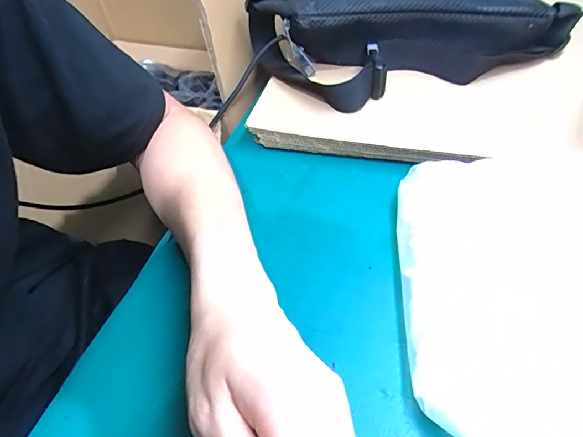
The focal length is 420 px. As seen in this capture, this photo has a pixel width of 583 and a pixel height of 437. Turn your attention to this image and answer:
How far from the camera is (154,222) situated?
0.582 meters

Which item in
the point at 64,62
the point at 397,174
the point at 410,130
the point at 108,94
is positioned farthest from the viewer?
the point at 410,130

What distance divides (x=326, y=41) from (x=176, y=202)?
0.264 m

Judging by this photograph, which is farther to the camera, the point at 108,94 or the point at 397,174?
the point at 397,174

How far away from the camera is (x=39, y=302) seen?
0.375 meters

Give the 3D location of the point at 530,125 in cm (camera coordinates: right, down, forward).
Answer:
(24.9, -9.7, 43.7)

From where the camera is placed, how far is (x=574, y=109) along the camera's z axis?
40.8cm

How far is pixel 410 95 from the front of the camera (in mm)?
488

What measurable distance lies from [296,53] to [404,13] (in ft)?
0.398

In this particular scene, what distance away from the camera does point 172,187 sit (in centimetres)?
31.9

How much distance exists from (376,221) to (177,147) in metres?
0.179

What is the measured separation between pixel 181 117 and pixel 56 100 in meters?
0.104

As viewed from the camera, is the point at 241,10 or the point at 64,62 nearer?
the point at 64,62

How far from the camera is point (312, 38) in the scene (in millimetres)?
450

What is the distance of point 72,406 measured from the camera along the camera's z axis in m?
0.286

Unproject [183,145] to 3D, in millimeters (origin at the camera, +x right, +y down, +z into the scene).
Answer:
(-88, -60, 346)

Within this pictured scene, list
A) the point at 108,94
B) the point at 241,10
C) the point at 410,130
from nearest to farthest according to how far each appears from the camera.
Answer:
the point at 108,94 < the point at 241,10 < the point at 410,130

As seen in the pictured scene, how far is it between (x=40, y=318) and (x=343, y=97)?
1.136ft

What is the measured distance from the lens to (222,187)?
12.79 inches

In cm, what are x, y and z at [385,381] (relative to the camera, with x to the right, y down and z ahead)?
(6.3, 10.9, 28.4)

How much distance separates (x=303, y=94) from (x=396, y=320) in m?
0.267

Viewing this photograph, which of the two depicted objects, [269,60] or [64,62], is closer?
[64,62]

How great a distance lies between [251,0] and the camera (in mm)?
428
